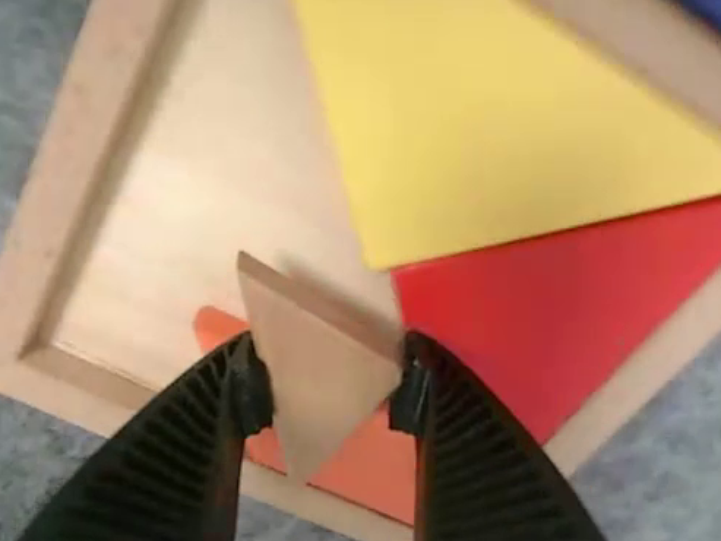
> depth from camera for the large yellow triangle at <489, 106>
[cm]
11
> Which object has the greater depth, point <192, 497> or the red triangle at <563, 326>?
red triangle at <563, 326>
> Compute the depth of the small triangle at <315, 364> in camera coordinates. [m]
0.12
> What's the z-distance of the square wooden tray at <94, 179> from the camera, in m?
0.12
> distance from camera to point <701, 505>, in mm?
179
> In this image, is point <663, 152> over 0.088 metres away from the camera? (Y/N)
Y
